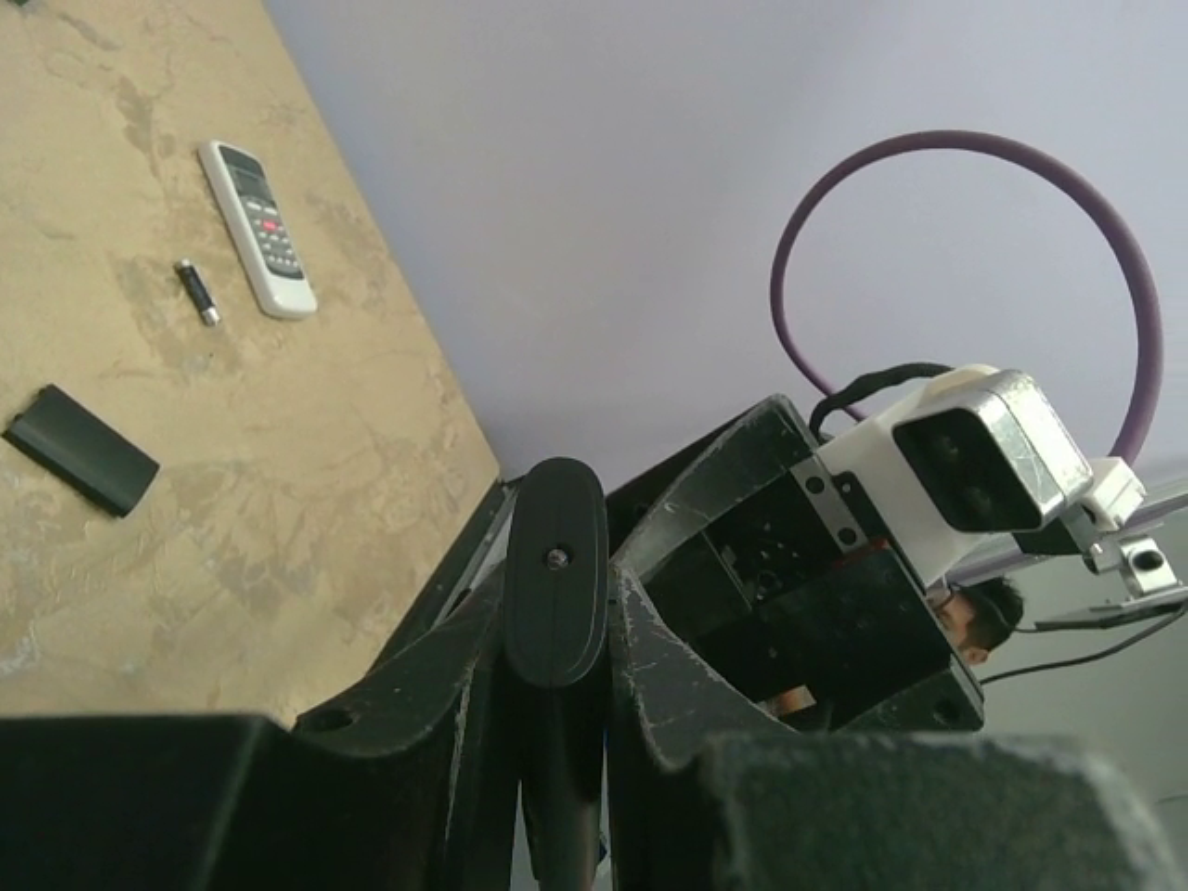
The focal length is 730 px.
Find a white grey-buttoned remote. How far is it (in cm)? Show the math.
Location: (236, 177)
Opposite edges: (223, 143), (294, 318)
Size in the image = √((294 − 223)² + (318 − 143)²) = 189 px
Real size ≈ 13.6 cm
Distance from the camera = focal length × real size ÷ size in the image = 730 × 13.6 ÷ 189 = 52.5 cm
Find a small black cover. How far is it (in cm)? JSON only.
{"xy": [60, 435], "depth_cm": 33.4}
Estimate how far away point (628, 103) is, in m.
0.74
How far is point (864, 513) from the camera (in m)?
0.23
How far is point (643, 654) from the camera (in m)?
0.09
